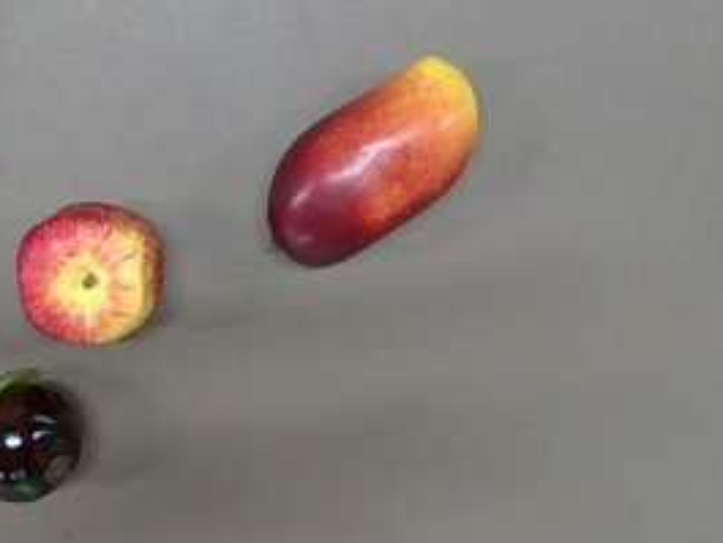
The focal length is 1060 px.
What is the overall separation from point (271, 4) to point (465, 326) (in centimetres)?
19.7

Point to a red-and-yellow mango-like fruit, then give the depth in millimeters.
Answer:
[372,162], 499 millimeters

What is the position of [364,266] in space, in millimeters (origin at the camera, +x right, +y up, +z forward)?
(0, 3, 562)

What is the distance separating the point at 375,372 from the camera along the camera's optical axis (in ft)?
1.884

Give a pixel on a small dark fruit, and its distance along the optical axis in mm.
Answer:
(23, 440), 508 mm

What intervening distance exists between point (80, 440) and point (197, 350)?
0.077m

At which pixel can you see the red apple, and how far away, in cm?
(91, 276), 48.3 cm

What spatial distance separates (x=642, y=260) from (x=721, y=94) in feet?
0.309

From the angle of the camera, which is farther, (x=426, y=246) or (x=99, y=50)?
(x=426, y=246)

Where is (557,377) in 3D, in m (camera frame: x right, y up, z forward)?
(0.105, -0.058, 0.587)

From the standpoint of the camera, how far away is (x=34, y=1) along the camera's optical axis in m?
0.514

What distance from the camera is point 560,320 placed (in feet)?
1.907

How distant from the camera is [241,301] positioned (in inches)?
21.94

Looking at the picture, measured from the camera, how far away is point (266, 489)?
0.579 meters

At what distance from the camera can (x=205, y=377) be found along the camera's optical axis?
56.3 cm

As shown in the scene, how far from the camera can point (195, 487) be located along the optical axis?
1.884 ft

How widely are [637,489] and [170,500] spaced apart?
25.9 cm

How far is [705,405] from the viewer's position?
0.601 metres

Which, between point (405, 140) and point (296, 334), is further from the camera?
point (296, 334)

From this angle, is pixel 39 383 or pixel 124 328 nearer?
pixel 124 328
